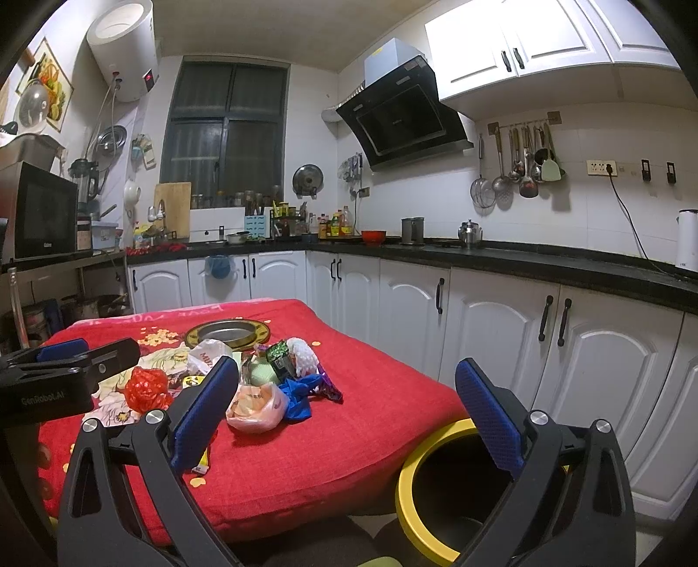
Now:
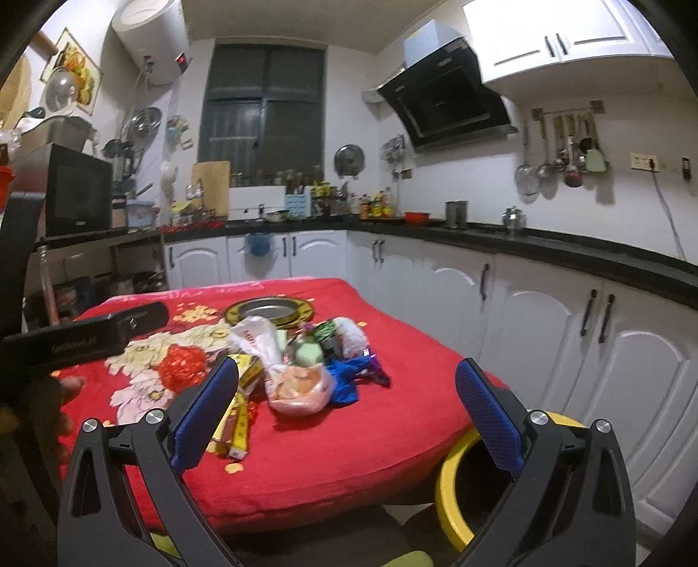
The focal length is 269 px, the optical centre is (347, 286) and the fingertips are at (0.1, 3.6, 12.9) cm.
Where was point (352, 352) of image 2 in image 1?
[304, 370]
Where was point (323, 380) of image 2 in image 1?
[274, 398]
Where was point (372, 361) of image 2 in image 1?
[324, 379]
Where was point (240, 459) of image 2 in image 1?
[202, 474]
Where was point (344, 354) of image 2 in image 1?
[297, 373]
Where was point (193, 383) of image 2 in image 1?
[156, 403]
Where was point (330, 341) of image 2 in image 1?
[282, 361]
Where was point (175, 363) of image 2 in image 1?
[138, 385]
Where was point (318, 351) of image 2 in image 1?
[271, 371]
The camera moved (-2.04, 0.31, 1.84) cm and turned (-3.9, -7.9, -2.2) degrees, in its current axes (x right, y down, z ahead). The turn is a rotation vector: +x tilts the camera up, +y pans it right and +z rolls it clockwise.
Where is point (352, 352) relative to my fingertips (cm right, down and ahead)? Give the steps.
Same point in image 1: (304, 370)
Lens distortion: too large to triangulate
Depth by eye ≈ 36.1 cm
Right of the camera ≈ 0.8 cm
Down from the camera ≈ 9.0 cm
From the fingertips = (right, down, depth) − fingertips = (0.8, 9.0, 36.1) − (0.1, 3.6, 12.9) = (0.7, 5.4, 23.2) cm
Between the fingers? no
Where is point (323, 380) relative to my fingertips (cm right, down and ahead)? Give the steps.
Same point in image 1: (274, 398)
Lens distortion: too large to triangulate
Depth by eye ≈ 27.6 cm
Right of the camera ≈ -2.6 cm
Down from the camera ≈ 10.1 cm
From the fingertips = (right, down, depth) − fingertips = (-2.6, 10.1, 27.6) − (0.1, 3.6, 12.9) = (-2.7, 6.5, 14.7) cm
Between the fingers? no
